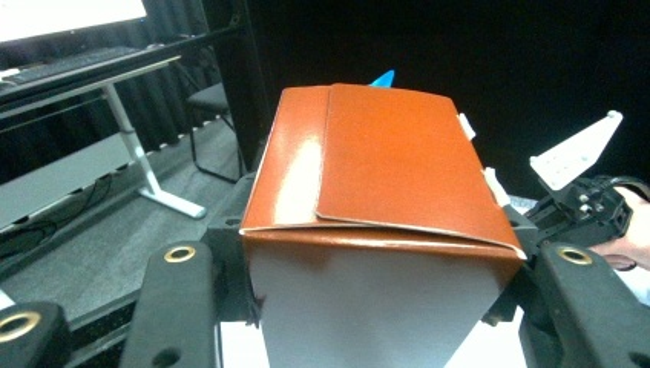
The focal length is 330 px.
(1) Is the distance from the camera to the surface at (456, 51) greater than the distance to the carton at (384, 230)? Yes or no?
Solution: yes
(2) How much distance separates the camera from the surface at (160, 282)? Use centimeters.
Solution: 6.2 cm
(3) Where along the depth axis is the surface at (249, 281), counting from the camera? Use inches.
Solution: 3.1 in
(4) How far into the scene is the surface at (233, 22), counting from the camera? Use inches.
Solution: 53.0 in
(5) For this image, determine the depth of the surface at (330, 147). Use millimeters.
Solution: 87 mm
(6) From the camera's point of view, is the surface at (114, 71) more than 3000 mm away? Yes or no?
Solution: no
